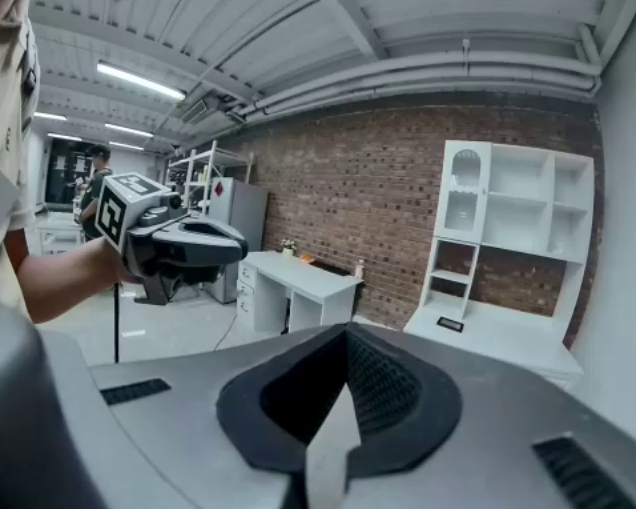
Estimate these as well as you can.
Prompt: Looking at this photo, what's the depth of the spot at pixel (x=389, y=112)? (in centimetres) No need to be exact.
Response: Approximately 155 cm

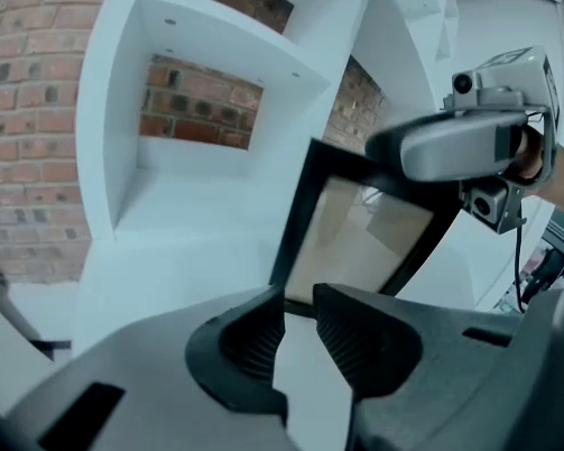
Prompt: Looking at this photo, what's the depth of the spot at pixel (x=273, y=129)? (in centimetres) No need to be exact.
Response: Approximately 32 cm

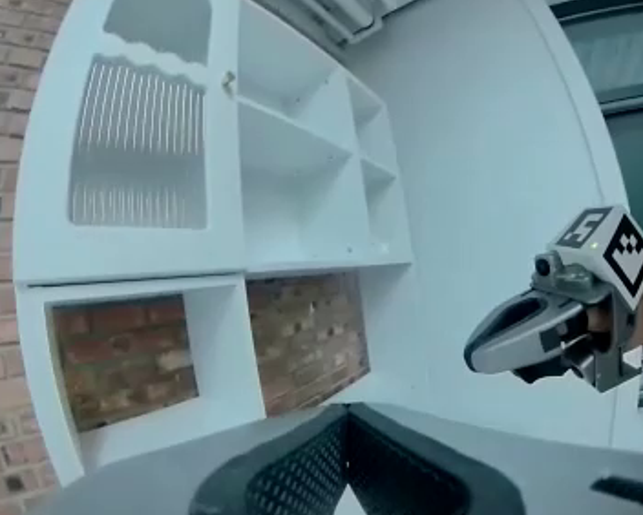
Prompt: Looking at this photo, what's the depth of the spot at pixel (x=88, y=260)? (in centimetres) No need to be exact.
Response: Approximately 26 cm

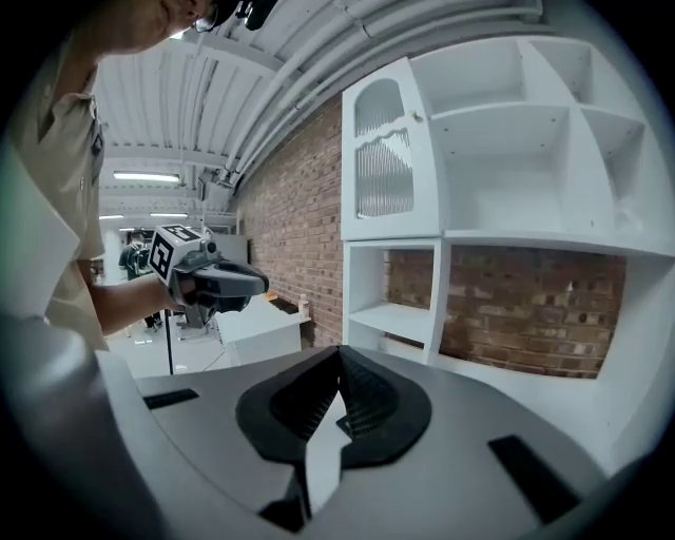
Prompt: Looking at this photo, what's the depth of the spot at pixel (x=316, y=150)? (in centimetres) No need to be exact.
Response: Approximately 107 cm

